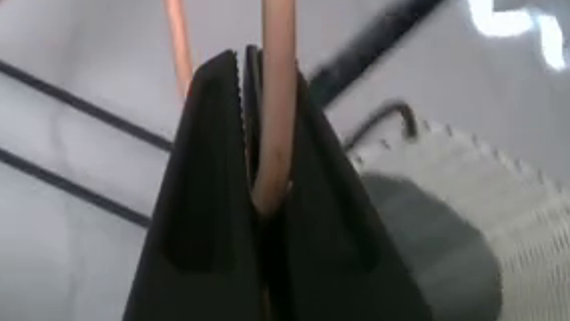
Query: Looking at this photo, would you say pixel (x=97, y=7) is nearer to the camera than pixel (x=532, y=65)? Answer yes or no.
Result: yes
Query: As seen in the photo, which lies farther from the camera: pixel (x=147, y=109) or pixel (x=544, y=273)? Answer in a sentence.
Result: Ranking pixel (x=147, y=109) and pixel (x=544, y=273) by depth, the farther comes out as pixel (x=147, y=109).
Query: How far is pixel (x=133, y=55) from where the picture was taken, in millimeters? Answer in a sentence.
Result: The distance from the camera to pixel (x=133, y=55) is 1176 mm.
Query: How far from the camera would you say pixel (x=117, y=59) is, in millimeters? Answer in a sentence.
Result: Pixel (x=117, y=59) is at a depth of 1161 mm.
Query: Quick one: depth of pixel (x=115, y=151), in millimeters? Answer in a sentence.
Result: From the viewpoint of this photo, pixel (x=115, y=151) is 1111 mm away.
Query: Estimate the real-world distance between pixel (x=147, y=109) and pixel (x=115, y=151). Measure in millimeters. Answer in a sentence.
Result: The direct distance between pixel (x=147, y=109) and pixel (x=115, y=151) works out to 104 mm.
